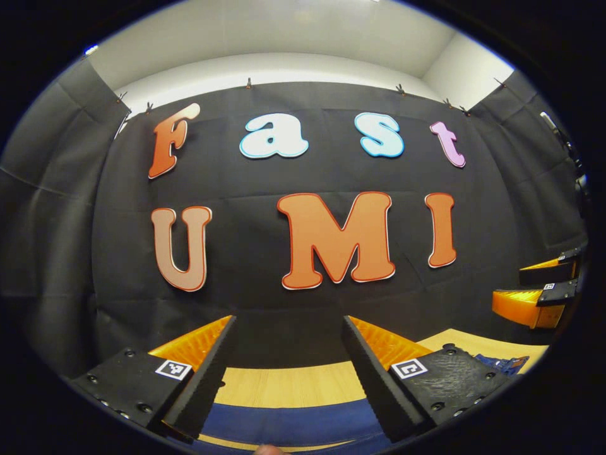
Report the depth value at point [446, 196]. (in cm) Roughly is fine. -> 69 centimetres
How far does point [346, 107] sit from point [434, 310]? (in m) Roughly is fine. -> 1.02 metres
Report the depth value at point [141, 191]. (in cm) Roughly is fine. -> 62 centimetres
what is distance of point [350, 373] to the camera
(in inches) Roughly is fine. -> 22 inches
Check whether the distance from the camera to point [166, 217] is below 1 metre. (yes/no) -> yes
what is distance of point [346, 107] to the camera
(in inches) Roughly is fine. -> 28 inches
